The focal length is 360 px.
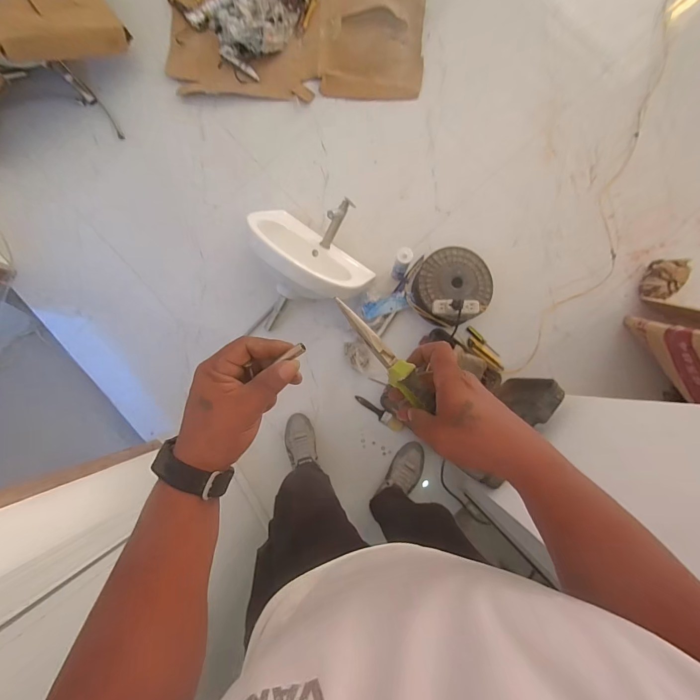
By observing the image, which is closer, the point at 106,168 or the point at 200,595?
the point at 200,595

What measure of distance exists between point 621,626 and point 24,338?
1949 mm

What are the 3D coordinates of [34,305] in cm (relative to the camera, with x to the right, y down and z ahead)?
(-118.7, -16.7, 134.2)

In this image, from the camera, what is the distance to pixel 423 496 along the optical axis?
50.00 inches

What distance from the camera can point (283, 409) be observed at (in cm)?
126.0

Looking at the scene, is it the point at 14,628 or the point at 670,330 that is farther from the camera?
the point at 670,330

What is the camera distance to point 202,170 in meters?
1.37

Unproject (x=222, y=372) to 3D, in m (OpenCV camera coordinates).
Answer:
(-0.110, 0.019, 0.310)

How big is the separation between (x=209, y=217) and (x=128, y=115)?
58.3 cm

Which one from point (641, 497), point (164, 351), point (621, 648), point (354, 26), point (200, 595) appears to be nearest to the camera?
point (621, 648)

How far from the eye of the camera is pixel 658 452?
26.87 inches

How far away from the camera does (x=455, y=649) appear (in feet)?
0.73

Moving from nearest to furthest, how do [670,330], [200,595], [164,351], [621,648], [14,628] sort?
[621,648], [200,595], [14,628], [670,330], [164,351]

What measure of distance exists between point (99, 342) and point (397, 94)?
1537 millimetres

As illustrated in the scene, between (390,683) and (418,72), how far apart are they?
6.071ft

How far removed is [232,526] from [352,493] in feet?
1.32

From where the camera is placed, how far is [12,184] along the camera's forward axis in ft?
4.46

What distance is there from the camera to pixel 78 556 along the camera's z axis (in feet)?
1.79

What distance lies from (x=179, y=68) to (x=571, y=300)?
5.844 feet

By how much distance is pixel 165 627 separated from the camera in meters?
0.27

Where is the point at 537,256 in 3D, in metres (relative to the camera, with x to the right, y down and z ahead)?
(0.711, -0.356, 1.357)

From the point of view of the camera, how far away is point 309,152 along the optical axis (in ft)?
4.56
